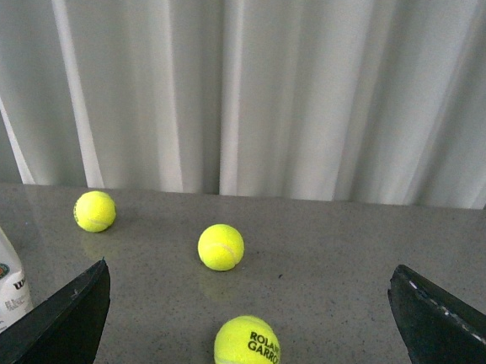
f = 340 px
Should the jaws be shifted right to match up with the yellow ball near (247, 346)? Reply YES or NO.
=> YES.
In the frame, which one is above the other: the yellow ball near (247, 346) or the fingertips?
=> The fingertips.
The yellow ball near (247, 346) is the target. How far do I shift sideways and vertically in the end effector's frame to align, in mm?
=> Right: 21 millimeters, then down: 218 millimeters.
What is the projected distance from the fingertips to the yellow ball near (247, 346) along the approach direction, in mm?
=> 132 millimeters.
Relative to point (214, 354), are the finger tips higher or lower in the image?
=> Higher.
